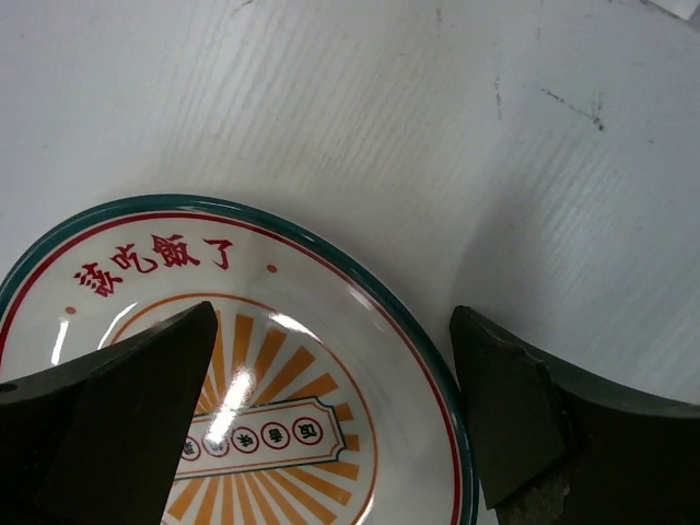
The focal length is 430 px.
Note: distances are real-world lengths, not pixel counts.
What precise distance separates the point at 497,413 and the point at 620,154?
0.088 meters

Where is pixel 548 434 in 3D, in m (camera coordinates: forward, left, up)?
(0.074, -0.034, -0.029)

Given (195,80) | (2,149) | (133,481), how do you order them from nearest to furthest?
1. (133,481)
2. (195,80)
3. (2,149)

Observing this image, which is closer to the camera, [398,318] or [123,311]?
[398,318]

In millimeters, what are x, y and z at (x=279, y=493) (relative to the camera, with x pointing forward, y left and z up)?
(170, 28, -90)

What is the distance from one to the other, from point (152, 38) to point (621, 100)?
0.501 ft

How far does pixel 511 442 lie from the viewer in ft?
0.298

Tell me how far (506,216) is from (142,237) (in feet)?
0.401

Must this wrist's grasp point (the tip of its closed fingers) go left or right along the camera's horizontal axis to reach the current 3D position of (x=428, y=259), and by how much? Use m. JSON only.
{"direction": "right", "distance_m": 0.033}

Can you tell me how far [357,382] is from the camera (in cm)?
15.2

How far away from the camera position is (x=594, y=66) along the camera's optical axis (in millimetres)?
125

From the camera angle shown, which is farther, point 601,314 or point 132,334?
point 132,334

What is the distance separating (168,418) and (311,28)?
123 millimetres

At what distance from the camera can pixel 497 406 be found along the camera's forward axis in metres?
0.100

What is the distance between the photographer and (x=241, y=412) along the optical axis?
165 millimetres

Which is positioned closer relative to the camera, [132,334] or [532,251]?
[532,251]

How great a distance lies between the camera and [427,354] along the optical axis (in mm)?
137

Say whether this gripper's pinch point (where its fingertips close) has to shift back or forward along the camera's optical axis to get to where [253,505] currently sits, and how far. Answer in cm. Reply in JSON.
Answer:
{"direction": "forward", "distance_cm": 2.5}

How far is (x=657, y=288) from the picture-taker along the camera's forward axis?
0.444ft

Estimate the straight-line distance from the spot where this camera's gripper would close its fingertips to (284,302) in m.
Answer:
0.017

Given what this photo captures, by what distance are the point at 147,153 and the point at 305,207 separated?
0.207 feet

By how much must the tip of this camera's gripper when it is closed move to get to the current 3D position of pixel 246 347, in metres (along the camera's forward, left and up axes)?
(0.009, 0.032, -0.012)

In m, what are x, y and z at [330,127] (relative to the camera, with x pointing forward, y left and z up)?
(0.142, 0.006, 0.047)

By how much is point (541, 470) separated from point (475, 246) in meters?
0.079

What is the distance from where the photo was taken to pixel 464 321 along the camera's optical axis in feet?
0.426

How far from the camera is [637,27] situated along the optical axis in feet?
0.396

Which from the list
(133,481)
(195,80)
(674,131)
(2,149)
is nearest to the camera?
(133,481)
